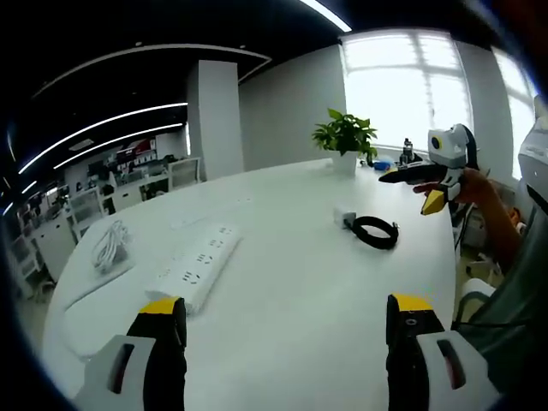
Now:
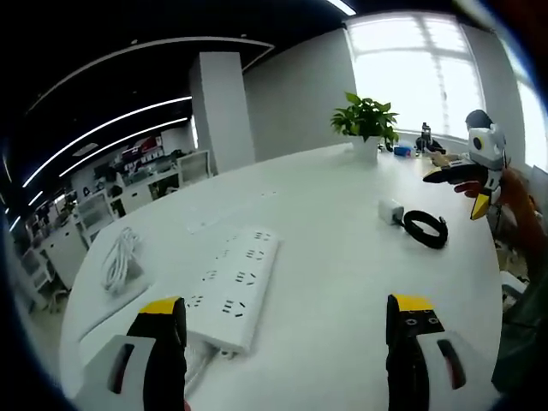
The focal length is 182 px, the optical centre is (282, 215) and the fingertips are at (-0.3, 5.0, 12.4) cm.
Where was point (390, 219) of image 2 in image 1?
[342, 223]
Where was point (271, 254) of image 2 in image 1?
[230, 245]
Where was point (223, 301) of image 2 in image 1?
[184, 273]
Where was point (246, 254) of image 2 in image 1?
[209, 243]
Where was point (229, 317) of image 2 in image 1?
[187, 283]
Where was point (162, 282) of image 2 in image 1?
[143, 263]
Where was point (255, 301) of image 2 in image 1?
[209, 275]
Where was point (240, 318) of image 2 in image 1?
[194, 285]
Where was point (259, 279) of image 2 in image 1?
[214, 260]
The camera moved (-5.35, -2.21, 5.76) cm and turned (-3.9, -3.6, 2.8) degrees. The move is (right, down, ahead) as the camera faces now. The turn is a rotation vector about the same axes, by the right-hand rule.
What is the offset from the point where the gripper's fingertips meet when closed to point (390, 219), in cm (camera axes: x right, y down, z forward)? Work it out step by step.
Match in image 1: (342, 223)
Lens distortion: too large to triangulate
Estimated depth ≈ 29.3 cm
Right of the camera ≈ 20.1 cm
Down from the camera ≈ 0.7 cm
From the fingertips = (right, down, depth) - fingertips = (20.1, 0.7, 29.3) - (-0.3, 5.0, 12.4) = (20.4, -4.3, 16.9) cm
Between the fingers? no
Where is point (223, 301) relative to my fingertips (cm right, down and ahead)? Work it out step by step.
Match in image 1: (184, 273)
Lens distortion: large, but it mostly cancels out here
Corrected for the turn = (184, 273) rotated by (3.9, 3.6, -2.8) degrees = (202, 262)
Disparity in y = 262 - 301 = -39 px
Pixels from centre = 262 - 215 = 47 px
Depth = (focal length × move down - pixels from centre × move ahead) / disparity = (182 × (-2.21) - 47 × 5.76) / (-39) = (-402.22 - 270.72) / (-39) = -672.94 / (-39) = 17.3 cm
Right of the camera ≈ -6.4 cm
Down from the camera ≈ 9.3 cm
From the fingertips = (right, down, depth) - fingertips = (-6.4, 9.3, 17.3) - (-0.3, 5.0, 12.4) = (-6.1, 4.3, 4.9) cm
Between the fingers? no
